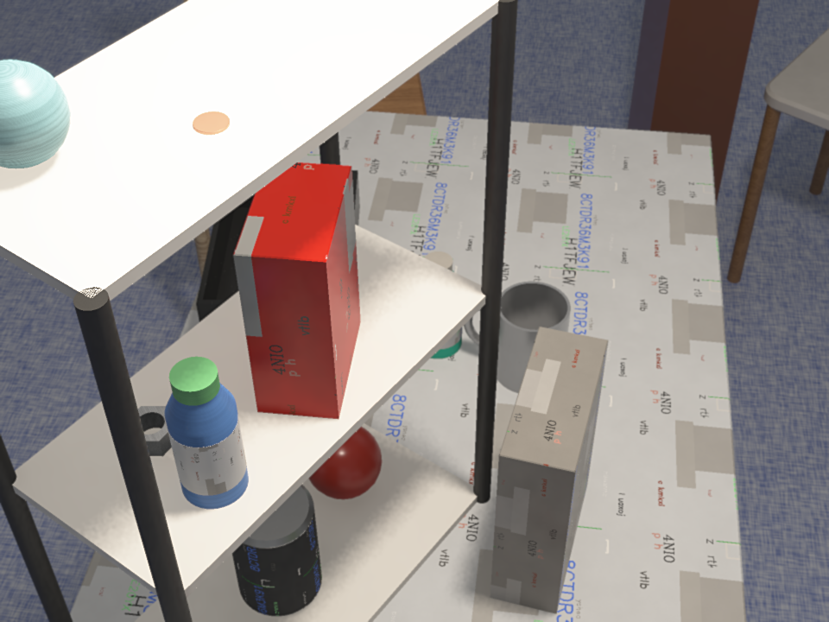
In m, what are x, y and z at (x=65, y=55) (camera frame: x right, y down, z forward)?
(-0.924, -0.675, 3.132)

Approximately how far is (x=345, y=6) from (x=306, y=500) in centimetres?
42.1

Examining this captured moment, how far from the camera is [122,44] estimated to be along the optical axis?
28.77 inches

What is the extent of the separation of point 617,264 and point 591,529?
14.90 inches

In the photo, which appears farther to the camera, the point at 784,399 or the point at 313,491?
the point at 784,399

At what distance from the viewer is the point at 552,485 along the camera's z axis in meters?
0.92

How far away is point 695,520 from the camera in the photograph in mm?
1112

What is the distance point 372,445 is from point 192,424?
1.231 ft

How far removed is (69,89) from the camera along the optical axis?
27.36 inches

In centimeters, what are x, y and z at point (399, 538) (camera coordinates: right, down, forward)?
(-1.4, 21.0, 109.0)

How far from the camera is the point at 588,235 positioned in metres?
1.41

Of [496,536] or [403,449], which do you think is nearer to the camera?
[496,536]

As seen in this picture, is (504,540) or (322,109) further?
(504,540)

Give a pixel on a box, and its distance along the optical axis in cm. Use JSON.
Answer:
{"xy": [300, 289], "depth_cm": 76.6}

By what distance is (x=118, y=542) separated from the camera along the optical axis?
2.546 ft

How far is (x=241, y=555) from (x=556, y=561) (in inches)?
10.31

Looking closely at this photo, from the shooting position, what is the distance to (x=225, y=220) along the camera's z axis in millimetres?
1392

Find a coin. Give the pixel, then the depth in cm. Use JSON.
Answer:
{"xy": [211, 123], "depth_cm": 66.5}

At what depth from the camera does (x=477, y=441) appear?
1070mm
